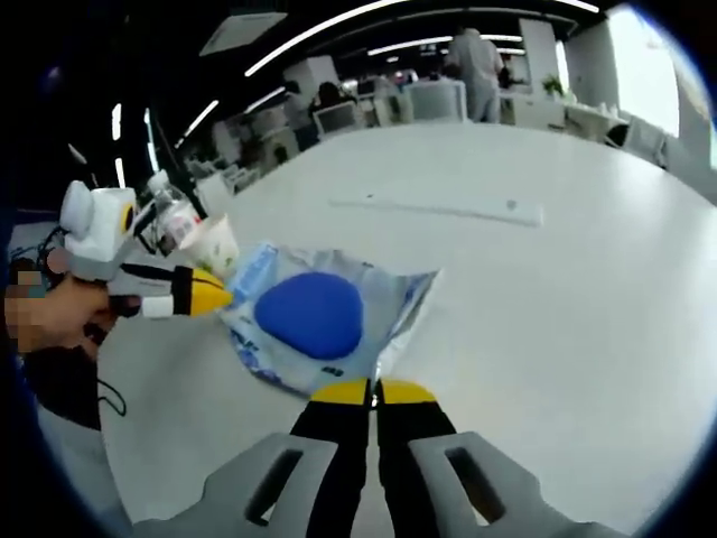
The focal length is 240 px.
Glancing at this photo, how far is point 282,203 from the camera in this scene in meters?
0.423

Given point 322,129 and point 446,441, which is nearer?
point 446,441

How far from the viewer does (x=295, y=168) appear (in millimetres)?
620

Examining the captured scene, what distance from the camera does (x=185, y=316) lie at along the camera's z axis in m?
0.248

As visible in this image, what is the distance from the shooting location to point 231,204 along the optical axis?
1.834 ft

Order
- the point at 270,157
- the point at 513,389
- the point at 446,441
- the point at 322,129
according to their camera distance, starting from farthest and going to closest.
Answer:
the point at 270,157, the point at 322,129, the point at 513,389, the point at 446,441

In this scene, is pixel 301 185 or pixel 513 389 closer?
pixel 513 389

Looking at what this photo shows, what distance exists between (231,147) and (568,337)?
553.1cm

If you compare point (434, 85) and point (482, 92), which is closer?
point (434, 85)

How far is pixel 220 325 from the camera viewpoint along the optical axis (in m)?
0.217

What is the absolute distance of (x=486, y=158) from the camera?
1.195 feet

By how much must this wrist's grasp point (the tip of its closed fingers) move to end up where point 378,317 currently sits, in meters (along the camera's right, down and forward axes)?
(-0.005, -0.022, 0.044)

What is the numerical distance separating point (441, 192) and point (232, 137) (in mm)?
5366

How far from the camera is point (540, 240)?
0.627 feet

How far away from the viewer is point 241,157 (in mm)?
4022

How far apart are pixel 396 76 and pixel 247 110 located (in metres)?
3.169

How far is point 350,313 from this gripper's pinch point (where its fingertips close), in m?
0.060

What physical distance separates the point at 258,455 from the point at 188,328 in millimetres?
266

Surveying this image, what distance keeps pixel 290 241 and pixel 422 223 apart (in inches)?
6.74

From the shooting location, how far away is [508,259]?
7.34 inches

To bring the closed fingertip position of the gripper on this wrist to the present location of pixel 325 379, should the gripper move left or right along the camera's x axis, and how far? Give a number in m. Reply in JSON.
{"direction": "left", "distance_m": 0.040}

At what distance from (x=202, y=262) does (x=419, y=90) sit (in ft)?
5.725

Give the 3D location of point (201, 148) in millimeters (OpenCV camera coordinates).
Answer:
(-3479, -2570, 3480)

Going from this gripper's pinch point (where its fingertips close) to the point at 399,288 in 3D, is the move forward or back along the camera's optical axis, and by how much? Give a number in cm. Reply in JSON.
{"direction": "forward", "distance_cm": 5.5}

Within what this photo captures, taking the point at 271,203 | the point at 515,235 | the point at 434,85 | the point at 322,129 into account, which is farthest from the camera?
the point at 322,129

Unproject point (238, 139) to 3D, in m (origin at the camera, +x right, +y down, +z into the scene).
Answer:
(-2.769, -2.810, 3.863)

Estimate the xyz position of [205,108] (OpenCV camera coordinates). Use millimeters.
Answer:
(-3504, -3523, 3215)
